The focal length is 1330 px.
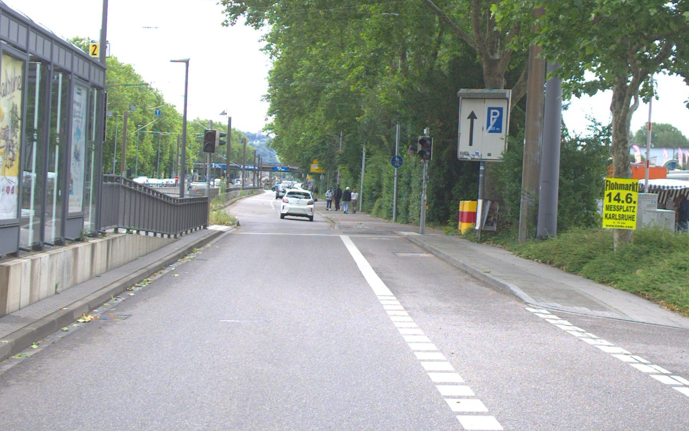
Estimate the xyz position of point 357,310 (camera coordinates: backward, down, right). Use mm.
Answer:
(-16587, 1176, 159)

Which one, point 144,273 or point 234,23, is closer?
point 144,273

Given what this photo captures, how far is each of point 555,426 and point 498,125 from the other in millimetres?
29314

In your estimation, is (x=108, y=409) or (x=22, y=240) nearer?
(x=108, y=409)

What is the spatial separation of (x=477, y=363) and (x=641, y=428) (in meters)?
3.07

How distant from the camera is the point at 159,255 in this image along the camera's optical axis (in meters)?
24.6

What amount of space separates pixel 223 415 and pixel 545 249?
22.1 m

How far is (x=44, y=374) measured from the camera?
10510mm

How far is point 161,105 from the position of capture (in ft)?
243

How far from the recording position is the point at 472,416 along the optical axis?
8.90 metres

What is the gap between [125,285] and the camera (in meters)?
18.1

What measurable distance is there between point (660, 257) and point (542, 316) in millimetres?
7796

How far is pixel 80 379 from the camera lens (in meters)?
10.3

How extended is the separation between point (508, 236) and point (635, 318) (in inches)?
781

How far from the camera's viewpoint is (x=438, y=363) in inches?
460

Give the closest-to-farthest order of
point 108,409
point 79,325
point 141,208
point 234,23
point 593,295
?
point 108,409, point 79,325, point 593,295, point 141,208, point 234,23

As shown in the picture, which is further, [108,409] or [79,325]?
[79,325]

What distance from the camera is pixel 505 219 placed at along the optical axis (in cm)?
3753

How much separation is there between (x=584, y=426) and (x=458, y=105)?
125 ft

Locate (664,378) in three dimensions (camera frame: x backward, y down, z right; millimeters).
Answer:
(-11078, 1347, 2661)

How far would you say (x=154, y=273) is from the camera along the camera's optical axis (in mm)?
20946

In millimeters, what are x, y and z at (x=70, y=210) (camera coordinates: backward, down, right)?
(-17247, -72, -3562)

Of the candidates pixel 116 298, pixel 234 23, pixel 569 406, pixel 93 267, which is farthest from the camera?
pixel 234 23
